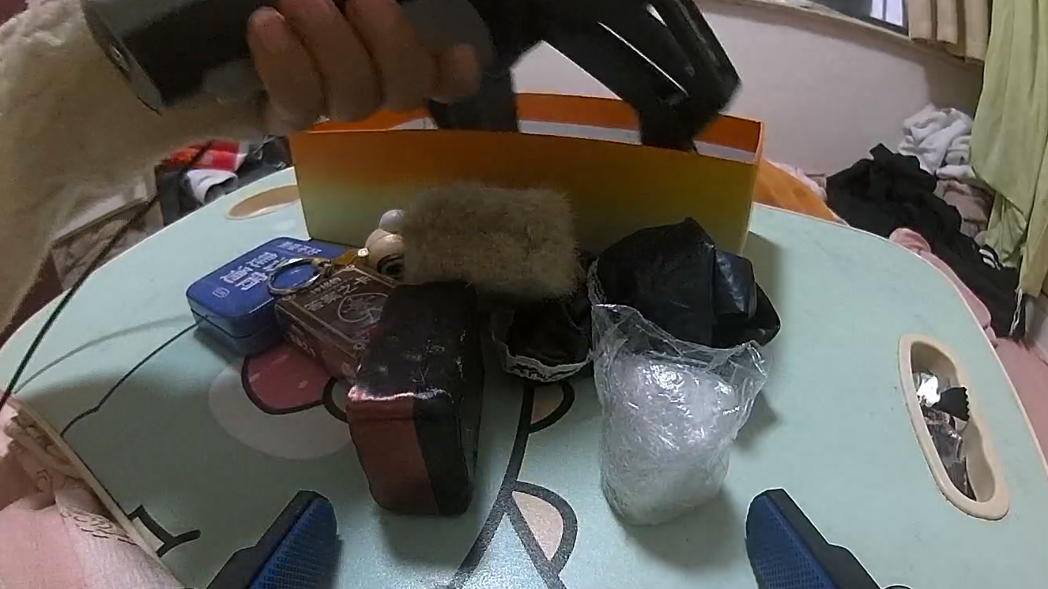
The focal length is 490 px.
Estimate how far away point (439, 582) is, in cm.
10.5
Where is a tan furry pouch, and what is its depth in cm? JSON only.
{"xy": [494, 237], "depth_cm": 13.8}
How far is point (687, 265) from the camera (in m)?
0.138
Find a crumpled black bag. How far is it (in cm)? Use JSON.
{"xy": [688, 286], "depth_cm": 13.5}
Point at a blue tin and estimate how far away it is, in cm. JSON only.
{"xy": [256, 288], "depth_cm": 18.1}
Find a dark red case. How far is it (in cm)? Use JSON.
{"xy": [419, 403], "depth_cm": 9.8}
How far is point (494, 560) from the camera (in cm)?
11.1
